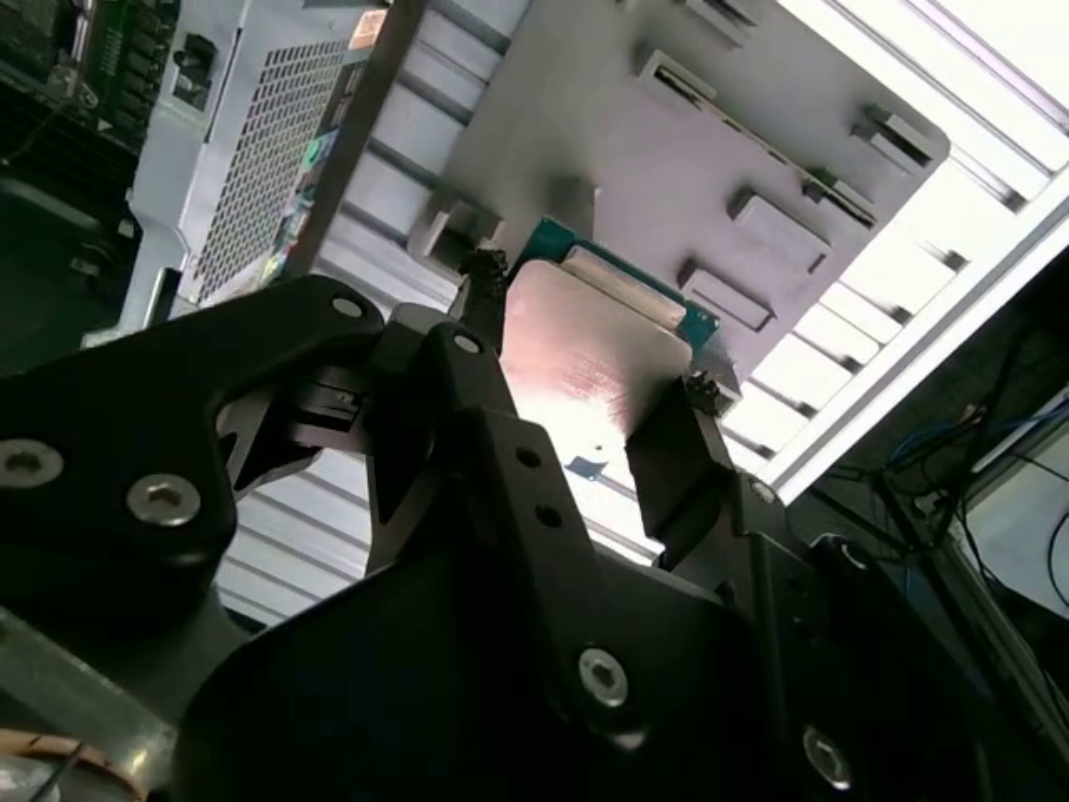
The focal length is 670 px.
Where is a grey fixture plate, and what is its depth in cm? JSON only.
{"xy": [565, 112], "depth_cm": 34.1}
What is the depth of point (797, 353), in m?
0.408
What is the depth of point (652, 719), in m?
0.062
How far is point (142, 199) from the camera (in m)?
0.209
